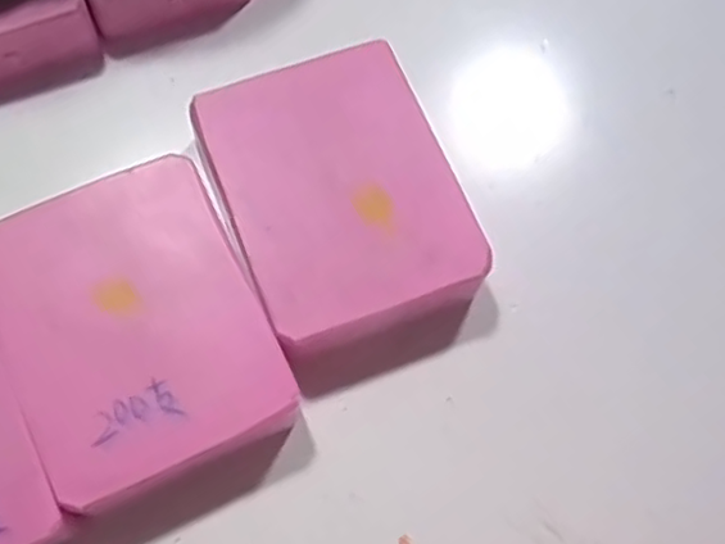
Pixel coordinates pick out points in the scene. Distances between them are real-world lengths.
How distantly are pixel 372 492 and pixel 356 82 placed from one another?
99 millimetres

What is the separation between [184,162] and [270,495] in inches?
3.12

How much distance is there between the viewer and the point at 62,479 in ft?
0.514

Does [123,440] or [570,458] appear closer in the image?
[123,440]

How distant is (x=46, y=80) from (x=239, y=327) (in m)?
0.093

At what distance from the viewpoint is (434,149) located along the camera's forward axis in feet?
0.632

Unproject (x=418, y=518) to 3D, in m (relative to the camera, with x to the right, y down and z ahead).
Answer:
(0.013, 0.056, 0.179)

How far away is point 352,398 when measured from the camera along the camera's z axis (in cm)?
18.7

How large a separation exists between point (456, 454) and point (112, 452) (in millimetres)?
77

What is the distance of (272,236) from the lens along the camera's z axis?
0.589ft

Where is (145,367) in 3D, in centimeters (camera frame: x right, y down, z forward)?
(-4.6, 2.0, 16.7)

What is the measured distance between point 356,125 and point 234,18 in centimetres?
5.6

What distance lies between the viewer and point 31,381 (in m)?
0.163

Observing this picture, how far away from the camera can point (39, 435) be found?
0.523 feet

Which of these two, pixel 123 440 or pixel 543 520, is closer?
pixel 123 440

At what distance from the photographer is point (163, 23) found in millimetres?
214

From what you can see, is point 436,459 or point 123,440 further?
point 436,459

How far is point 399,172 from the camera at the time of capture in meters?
0.190

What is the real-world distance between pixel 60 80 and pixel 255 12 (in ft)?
0.185

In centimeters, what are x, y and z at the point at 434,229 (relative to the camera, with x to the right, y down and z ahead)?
(1.7, -1.0, 18.5)

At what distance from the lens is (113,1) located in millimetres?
203
